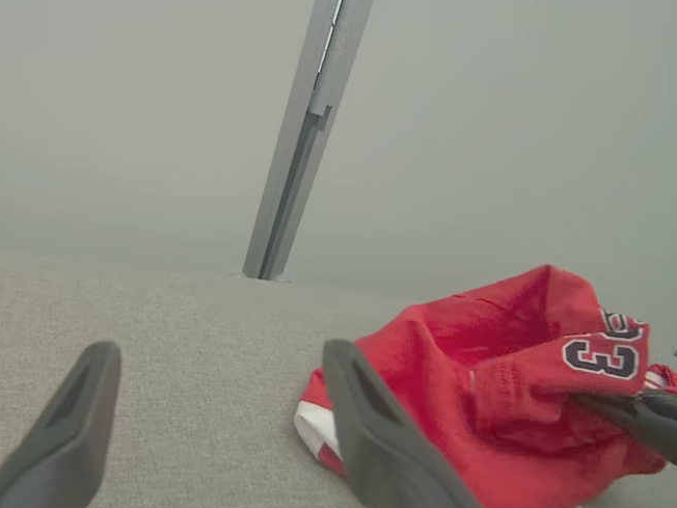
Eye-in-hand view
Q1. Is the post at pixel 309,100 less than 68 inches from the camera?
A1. Yes

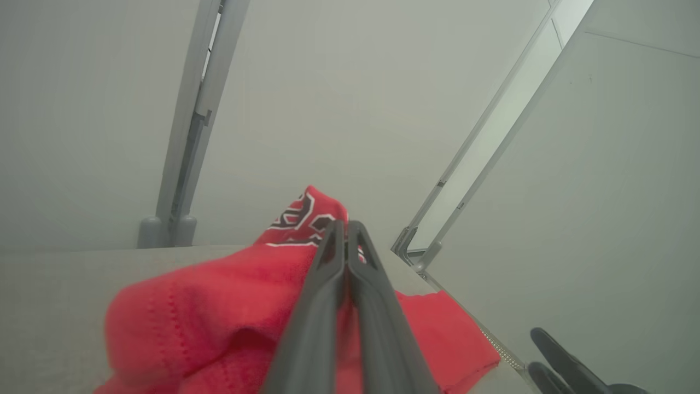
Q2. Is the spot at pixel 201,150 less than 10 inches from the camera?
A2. No

